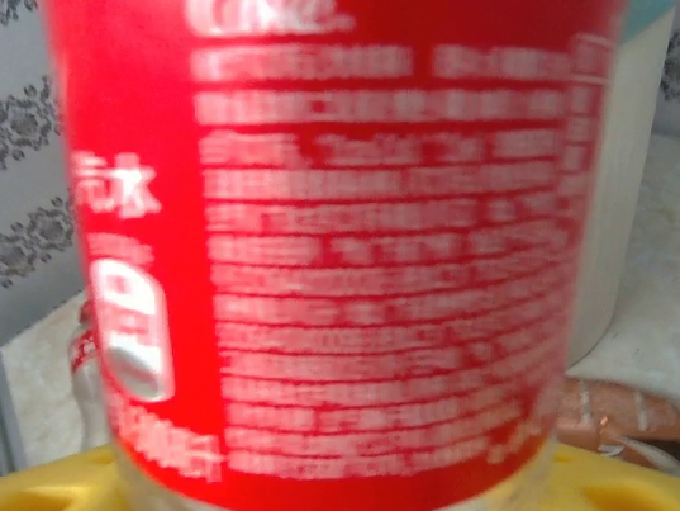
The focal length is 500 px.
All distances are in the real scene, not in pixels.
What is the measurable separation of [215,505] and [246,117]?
4.7 cm

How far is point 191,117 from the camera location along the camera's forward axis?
5.2 centimetres

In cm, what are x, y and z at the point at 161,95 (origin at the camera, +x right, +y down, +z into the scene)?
(-1.9, -1.7, 5.3)

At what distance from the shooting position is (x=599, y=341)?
0.39 m

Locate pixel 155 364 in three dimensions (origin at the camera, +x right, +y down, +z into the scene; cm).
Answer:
(-2.3, 1.3, 6.1)

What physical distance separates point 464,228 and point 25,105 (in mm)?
711

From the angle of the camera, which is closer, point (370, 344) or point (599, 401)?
point (370, 344)

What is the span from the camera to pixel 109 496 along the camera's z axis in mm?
66

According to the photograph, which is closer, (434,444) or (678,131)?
(434,444)

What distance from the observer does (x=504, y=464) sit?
2.61 inches

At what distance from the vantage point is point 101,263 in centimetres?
6.2

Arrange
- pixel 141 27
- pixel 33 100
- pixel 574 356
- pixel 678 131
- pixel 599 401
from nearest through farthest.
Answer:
1. pixel 141 27
2. pixel 599 401
3. pixel 574 356
4. pixel 678 131
5. pixel 33 100

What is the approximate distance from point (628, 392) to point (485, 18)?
0.31 m

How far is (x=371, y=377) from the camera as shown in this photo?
0.06m

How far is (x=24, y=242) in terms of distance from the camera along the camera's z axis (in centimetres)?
66.2

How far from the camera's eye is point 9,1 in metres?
0.57

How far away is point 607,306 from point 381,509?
1.175ft

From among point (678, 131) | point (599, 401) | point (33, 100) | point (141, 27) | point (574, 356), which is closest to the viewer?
point (141, 27)

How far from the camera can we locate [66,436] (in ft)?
1.58

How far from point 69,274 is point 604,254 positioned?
69.0cm

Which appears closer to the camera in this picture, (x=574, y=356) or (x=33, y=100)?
(x=574, y=356)

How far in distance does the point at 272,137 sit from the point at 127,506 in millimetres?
57

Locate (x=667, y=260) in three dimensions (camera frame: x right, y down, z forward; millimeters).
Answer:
(276, 4, 422)
